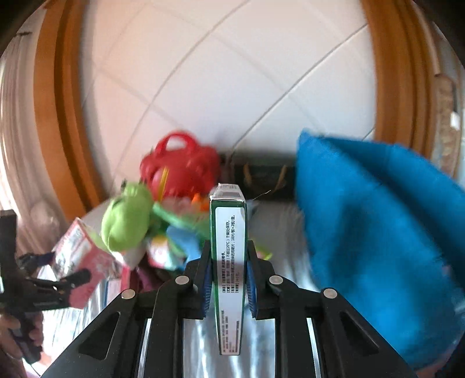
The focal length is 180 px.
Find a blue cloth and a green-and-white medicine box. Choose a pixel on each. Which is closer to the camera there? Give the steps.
Blue cloth: at (377, 232), depth ≈ 14.8 cm
Green-and-white medicine box: at (229, 261), depth ≈ 8.6 cm
Comparison: 8.6 < 14.8
Closer to the camera: green-and-white medicine box
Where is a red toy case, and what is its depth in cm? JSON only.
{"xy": [180, 165], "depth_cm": 57.1}
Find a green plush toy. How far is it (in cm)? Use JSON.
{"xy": [127, 218], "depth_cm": 30.7}
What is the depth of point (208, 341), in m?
0.27
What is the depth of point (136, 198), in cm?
32.9
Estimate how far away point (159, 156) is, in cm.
58.4
